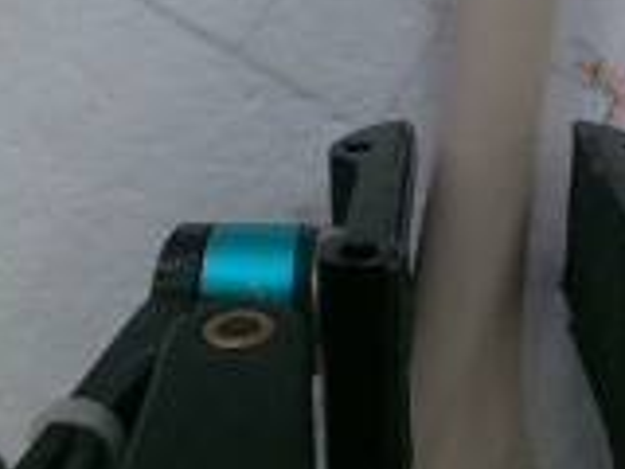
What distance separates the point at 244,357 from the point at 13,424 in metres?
0.062

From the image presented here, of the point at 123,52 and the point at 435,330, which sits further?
the point at 123,52

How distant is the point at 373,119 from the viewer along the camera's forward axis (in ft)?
0.380

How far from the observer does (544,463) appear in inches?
3.59

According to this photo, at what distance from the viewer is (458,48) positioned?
0.378ft

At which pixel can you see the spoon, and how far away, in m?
[494, 80], 0.113 m

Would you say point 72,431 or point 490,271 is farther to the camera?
point 490,271

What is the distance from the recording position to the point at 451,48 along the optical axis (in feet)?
0.379

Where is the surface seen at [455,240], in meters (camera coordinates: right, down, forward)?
(0.016, 0.001, 0.095)

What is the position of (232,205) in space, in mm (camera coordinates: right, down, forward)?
(-11, -4, 118)

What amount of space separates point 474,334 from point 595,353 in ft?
0.048

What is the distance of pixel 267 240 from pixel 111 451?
0.94 inches

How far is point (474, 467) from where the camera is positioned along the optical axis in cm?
9.2

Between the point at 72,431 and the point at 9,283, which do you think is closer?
the point at 72,431

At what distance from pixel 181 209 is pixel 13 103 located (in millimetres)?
31

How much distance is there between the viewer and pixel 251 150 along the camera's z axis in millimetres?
118

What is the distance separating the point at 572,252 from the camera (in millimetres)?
90

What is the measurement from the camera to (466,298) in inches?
3.72
